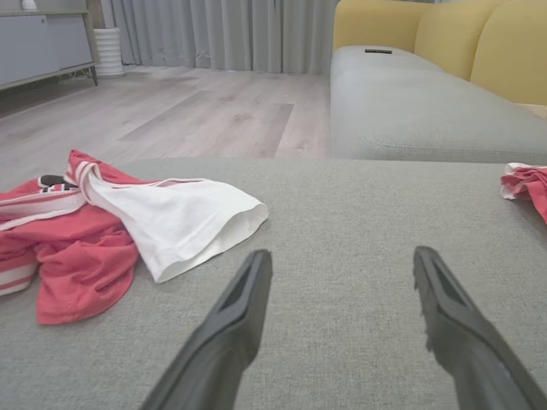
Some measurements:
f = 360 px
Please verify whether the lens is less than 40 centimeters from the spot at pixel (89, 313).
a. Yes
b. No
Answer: a
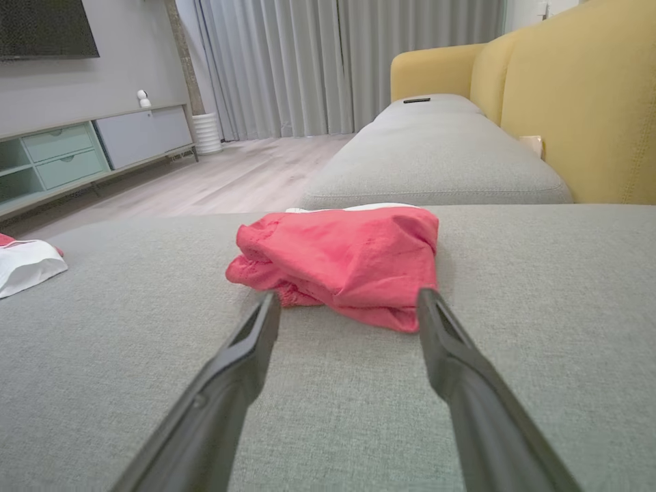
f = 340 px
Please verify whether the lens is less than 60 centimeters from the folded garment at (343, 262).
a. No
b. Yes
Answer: b
